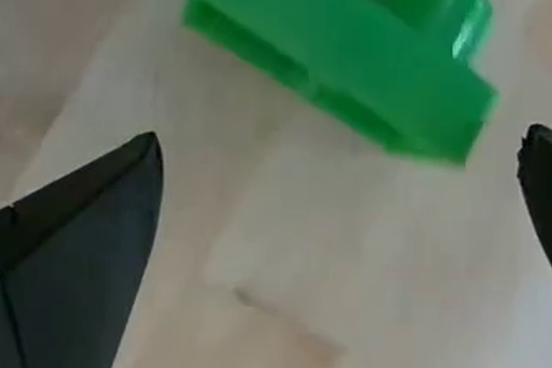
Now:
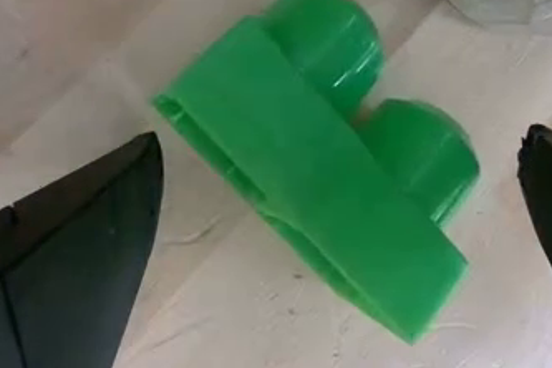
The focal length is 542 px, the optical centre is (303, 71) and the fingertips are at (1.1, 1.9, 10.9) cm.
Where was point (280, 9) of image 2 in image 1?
out of view
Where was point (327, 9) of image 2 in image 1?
out of view
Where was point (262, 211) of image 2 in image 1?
[307, 89]
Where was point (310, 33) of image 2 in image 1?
out of view
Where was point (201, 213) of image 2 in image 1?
[254, 109]
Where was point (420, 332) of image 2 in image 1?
[468, 152]
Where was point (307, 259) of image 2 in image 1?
[357, 127]
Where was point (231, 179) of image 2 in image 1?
[272, 70]
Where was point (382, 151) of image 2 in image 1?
[400, 9]
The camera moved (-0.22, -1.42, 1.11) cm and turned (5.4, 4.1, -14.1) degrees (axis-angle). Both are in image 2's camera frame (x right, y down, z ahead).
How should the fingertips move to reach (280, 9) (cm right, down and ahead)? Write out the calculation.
Same point in image 1: out of view, so can't triangulate
Estimated depth ~ 10.8 cm
Right of the camera = (x - centre x) * depth / focal length = (280 - 303) * 10.8 / 542 = -0.5 cm
Down from the camera = (y - centre y) * depth / focal length = (9 - 71) * 10.8 / 542 = -1.2 cm
Offset = (right, down, depth) - fingertips = (-0.5, -1.2, 10.8) - (1.1, 1.9, 10.9) = (-1.6, -3.1, -0.1) cm
Is that point where the fingertips would close? no
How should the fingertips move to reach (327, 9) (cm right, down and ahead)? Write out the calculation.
Same point in image 1: out of view, so can't triangulate
Estimated depth ~ 10.5 cm
Right of the camera = (x - centre x) * depth / focal length = (327 - 303) * 10.5 / 542 = 0.5 cm
Down from the camera = (y - centre y) * depth / focal length = (9 - 71) * 10.5 / 542 = -1.2 cm
Offset = (right, down, depth) - fingertips = (0.5, -1.2, 10.5) - (1.1, 1.9, 10.9) = (-0.6, -3.1, -0.4) cm
Is that point where the fingertips would close? no
